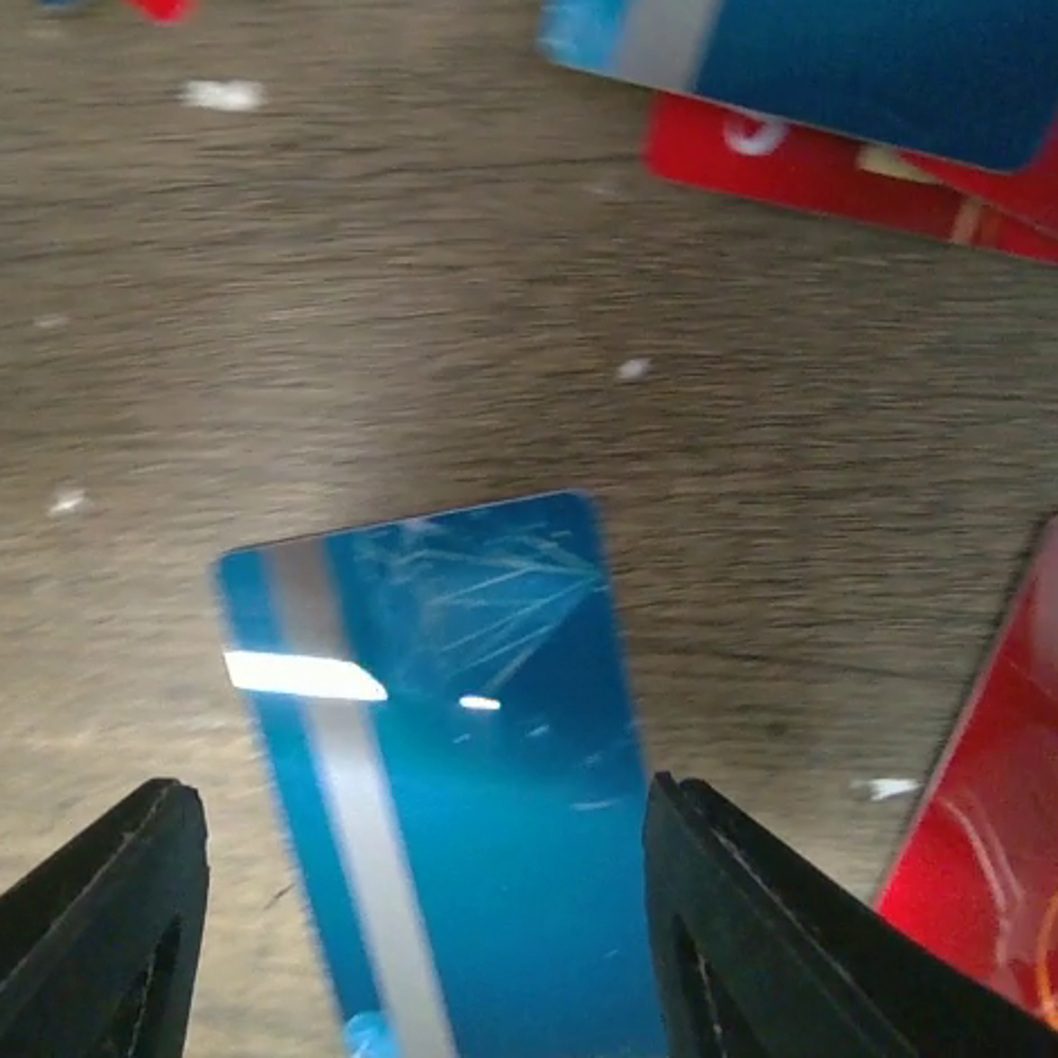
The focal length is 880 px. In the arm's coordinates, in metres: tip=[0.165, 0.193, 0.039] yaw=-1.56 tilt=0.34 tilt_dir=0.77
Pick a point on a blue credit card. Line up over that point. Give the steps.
Blue credit card: at (426, 665)
Going straight down, the gripper lands at: (471, 728)
Gap right in the image ≈ -0.006 m
Gap up in the image ≈ 0.009 m
Image right, in the arm's axes = (cos(yaw), sin(yaw)) = (cos(-1.56), sin(-1.56)) = (0.011, -1.000)
Image up, in the arm's axes = (-sin(yaw), cos(yaw)) = (1.000, 0.011)
Move = gap right · image right + gap up · image up = -0.006 · (0.011, -1.000) + 0.009 · (1.000, 0.011) = (0.009, 0.006) m
Goal = tip + move = (0.165, 0.193) + (0.009, 0.006) = (0.174, 0.199) m
Length of the move = √(0.009² + 0.006²) = 0.011 m
Lined up already (within 0.02 m)? 0.011 < 0.02, so yes
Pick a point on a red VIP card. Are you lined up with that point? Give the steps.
Red VIP card: at (716, 147)
Going straight down, the gripper lands at: (471, 728)
Gap right in the image ≈ 0.028 m
Gap up in the image ≈ 0.074 m
Image right, in the arm's axes = (cos(yaw), sin(yaw)) = (cos(-1.56), sin(-1.56)) = (0.011, -1.000)
Image up, in the arm's axes = (-sin(yaw), cos(yaw)) = (1.000, 0.011)
Move = gap right · image right + gap up · image up = 0.028 · (0.011, -1.000) + 0.074 · (1.000, 0.011) = (0.074, -0.027) m
Goal = tip + move = (0.165, 0.193) + (0.074, -0.027) = (0.239, 0.166) m
Length of the move = √(0.074² + (-0.027)²) = 0.079 m
Lined up (within 0.02 m)? 0.079 ≥ 0.02, so no
